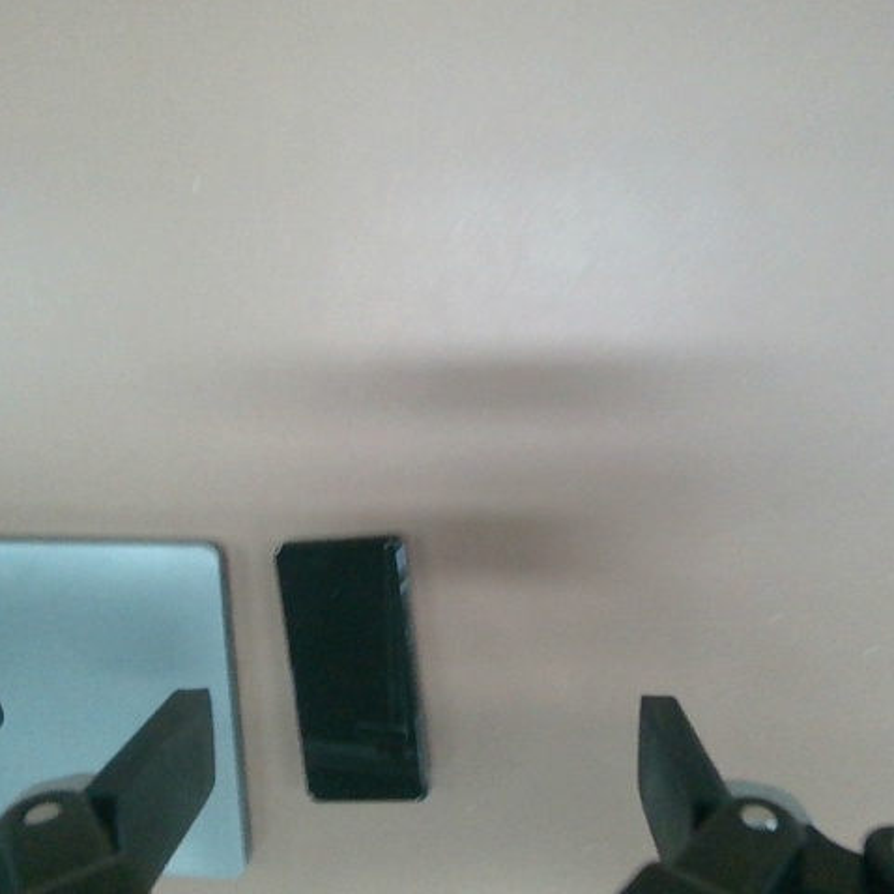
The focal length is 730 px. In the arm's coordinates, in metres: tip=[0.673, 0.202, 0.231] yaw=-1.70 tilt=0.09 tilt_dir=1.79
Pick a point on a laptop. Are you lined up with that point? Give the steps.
Laptop: at (57, 691)
Spot straight below the gripper: (493, 495)
Gap right in the image ≈ -0.259 m
Gap up in the image ≈ -0.118 m
Image right, in the arm's axes = (cos(yaw), sin(yaw)) = (cos(-1.70), sin(-1.70)) = (-0.129, -0.992)
Image up, in the arm's axes = (-sin(yaw), cos(yaw)) = (0.992, -0.129)
Move = gap right · image right + gap up · image up = -0.259 · (-0.129, -0.992) + (-0.118) · (0.992, -0.129) = (-0.084, 0.272) m
Target = tip + move = (0.673, 0.202) + (-0.084, 0.272) = (0.589, 0.474) m
Distance to move = √((-0.084)² + 0.272²) = 0.285 m
Lined up (within 0.02 m)? 0.285 ≥ 0.02, so no
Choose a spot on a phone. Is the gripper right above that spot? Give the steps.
Phone: at (350, 663)
Spot straight below the gripper: (493, 495)
Gap right in the image ≈ -0.081 m
Gap up in the image ≈ -0.096 m
Image right, in the arm's axes = (cos(yaw), sin(yaw)) = (cos(-1.70), sin(-1.70)) = (-0.129, -0.992)
Image up, in the arm's axes = (-sin(yaw), cos(yaw)) = (0.992, -0.129)
Move = gap right · image right + gap up · image up = -0.081 · (-0.129, -0.992) + (-0.096) · (0.992, -0.129) = (-0.085, 0.093) m
Target = tip + move = (0.673, 0.202) + (-0.085, 0.093) = (0.588, 0.295) m
Distance to move = √((-0.085)² + 0.093²) = 0.126 m
Lined up (within 0.02 m)? 0.126 ≥ 0.02, so no
